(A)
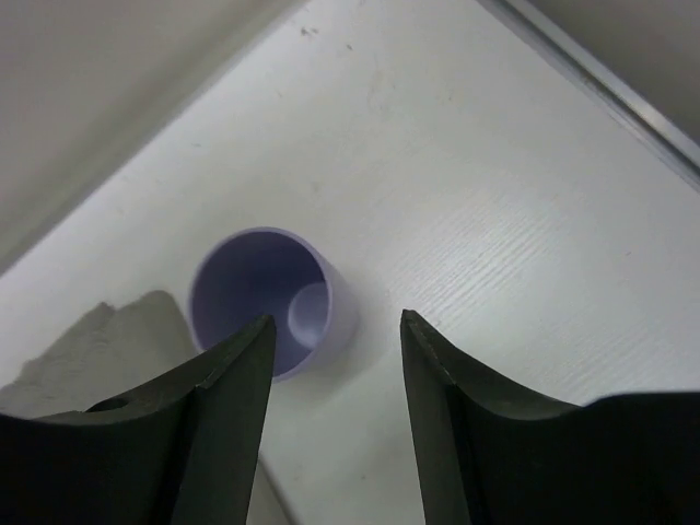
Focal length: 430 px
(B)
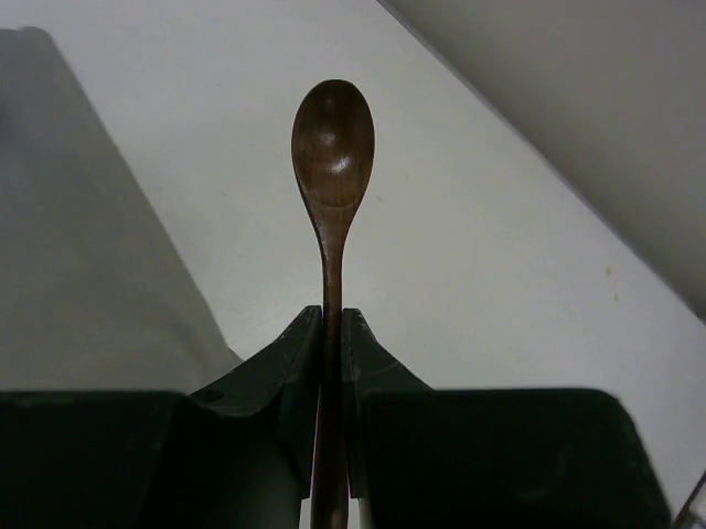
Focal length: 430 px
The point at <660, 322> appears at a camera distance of 37.0 cm.
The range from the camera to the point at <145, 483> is 3.0 cm.
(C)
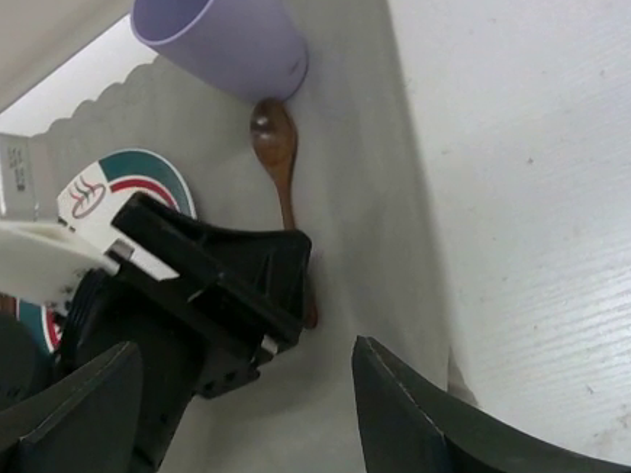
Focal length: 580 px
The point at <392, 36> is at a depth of 38.2 cm.
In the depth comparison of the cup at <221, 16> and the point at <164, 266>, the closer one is the point at <164, 266>.
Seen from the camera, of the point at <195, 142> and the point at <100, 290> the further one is the point at <195, 142>.
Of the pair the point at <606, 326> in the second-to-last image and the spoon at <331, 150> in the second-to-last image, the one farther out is the point at <606, 326> in the second-to-last image.
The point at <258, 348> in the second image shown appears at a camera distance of 28.0 cm.
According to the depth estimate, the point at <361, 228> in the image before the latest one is 34.0 cm from the camera.
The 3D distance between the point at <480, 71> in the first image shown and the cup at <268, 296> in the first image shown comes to 22.6 cm.
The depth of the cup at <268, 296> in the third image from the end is 29.4 cm.
